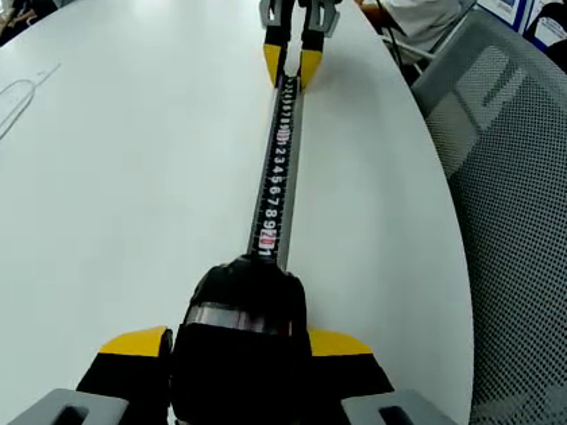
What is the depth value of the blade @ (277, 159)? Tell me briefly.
23.2 centimetres or so.

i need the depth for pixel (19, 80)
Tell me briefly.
Estimated at 32.7 centimetres.

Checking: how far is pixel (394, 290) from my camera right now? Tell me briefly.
About 18.6 centimetres from the camera.

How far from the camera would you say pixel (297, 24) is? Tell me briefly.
Around 43.7 centimetres.

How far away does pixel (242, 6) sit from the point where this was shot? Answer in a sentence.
I'd estimate 51.2 centimetres.

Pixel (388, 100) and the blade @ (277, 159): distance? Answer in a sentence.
It's about 18.4 centimetres.

